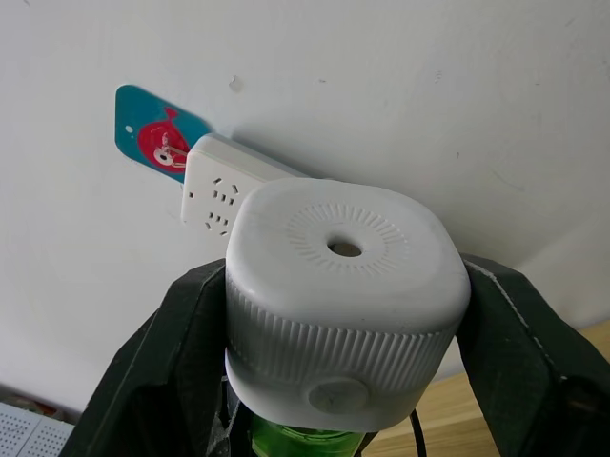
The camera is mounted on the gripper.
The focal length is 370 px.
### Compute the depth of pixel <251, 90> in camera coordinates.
I'd say 23.9cm.

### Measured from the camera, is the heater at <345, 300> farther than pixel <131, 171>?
Nope.

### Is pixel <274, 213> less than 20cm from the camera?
Yep.

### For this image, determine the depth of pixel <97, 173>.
About 32.0cm.

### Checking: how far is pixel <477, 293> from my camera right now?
Roughly 8.1cm from the viewpoint.

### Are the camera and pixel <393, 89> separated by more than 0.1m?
Yep.

